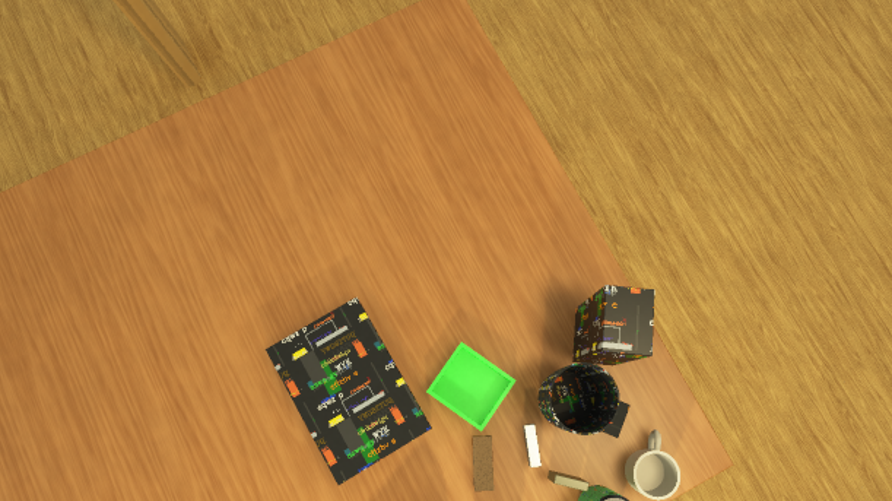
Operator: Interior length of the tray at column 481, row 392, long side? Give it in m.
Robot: 0.09
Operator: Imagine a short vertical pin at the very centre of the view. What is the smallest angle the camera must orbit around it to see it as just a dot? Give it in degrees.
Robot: 13
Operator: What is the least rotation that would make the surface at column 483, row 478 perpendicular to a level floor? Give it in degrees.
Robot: 90
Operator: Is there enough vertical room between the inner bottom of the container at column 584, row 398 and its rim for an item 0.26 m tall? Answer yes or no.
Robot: no
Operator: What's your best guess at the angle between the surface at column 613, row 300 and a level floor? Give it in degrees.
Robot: 1
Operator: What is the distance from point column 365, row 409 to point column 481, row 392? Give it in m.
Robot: 0.19
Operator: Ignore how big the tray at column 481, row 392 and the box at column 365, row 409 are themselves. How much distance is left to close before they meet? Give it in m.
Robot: 0.02
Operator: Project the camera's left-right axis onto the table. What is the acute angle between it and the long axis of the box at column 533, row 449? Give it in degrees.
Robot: 82
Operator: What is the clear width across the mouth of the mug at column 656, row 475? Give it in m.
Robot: 0.06
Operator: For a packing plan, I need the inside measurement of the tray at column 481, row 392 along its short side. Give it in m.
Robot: 0.08
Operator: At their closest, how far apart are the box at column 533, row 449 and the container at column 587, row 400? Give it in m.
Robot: 0.02
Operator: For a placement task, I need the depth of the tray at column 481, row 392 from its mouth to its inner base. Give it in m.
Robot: 0.02
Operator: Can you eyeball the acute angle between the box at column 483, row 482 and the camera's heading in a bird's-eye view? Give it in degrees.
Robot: 1
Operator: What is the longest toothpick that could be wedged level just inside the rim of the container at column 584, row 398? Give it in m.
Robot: 0.09
